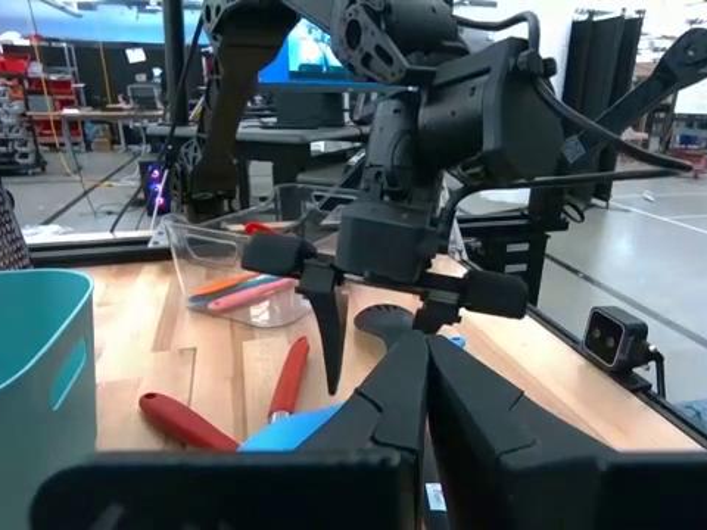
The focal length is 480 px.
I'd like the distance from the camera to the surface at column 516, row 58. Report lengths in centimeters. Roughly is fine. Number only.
24
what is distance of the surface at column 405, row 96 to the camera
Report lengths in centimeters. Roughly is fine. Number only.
29
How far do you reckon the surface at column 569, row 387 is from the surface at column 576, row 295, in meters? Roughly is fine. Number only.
2.32
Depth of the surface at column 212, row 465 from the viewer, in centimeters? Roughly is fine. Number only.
4
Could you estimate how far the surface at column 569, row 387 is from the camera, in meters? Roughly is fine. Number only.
0.40
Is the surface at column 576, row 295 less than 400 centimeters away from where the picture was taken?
Yes
